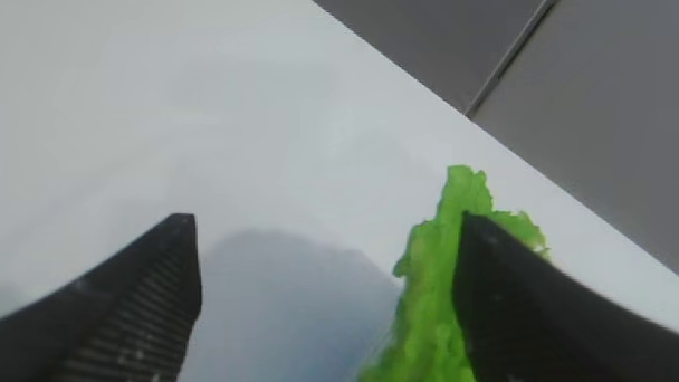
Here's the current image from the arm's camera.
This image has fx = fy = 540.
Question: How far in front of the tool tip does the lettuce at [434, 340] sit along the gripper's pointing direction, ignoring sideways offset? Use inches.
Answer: 0.3 in

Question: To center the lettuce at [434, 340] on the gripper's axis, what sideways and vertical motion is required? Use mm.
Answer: right: 27 mm / down: 31 mm

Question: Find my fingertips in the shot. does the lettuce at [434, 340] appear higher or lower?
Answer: lower

